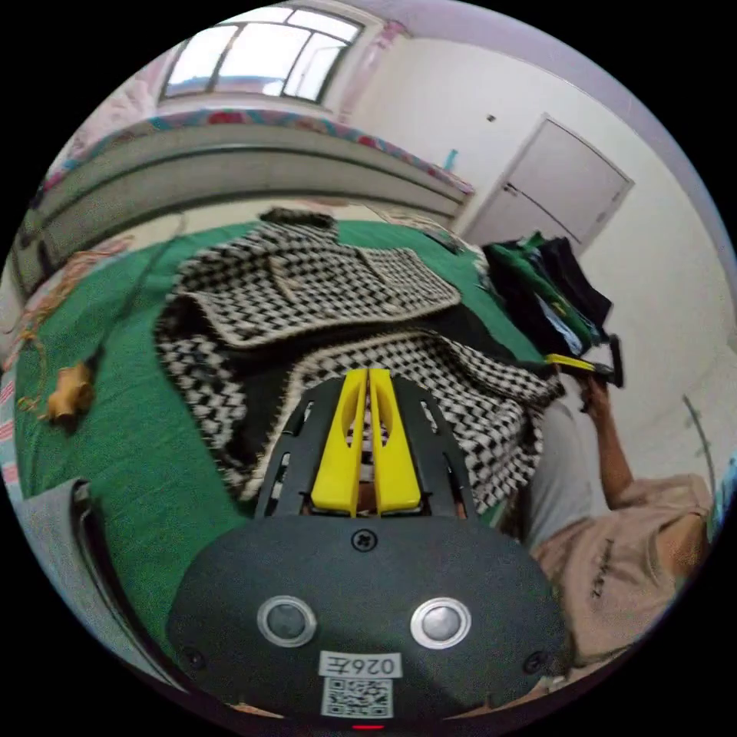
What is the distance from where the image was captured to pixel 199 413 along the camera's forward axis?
21.2cm

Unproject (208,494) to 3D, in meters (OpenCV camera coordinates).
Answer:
(-0.182, 0.134, 0.178)

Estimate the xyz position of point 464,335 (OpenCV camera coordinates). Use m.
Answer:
(0.234, -0.098, 0.505)

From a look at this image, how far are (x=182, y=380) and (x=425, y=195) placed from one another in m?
2.38

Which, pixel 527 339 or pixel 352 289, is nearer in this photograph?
pixel 352 289

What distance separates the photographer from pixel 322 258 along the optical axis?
403 mm

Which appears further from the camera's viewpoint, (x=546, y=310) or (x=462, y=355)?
(x=546, y=310)

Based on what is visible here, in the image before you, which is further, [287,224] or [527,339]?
[527,339]

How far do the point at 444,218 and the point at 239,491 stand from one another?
9.798 ft

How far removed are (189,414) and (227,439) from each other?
7.0 centimetres

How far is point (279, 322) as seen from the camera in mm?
305

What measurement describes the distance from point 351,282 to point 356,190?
53.36 inches

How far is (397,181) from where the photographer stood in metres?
1.31

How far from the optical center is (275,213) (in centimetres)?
42.9

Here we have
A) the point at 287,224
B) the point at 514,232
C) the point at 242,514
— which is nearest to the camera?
the point at 242,514

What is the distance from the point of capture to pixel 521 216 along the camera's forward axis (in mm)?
1665

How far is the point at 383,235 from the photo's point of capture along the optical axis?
0.66m

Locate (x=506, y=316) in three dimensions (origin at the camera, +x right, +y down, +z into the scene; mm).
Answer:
(528, -227, 725)

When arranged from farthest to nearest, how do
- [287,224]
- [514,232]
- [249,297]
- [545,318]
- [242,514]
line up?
[514,232] → [545,318] → [287,224] → [249,297] → [242,514]

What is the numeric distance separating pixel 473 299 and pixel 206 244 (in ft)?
2.60

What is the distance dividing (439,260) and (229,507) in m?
0.92

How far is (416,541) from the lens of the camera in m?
0.05

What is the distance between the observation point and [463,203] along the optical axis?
2.02 metres
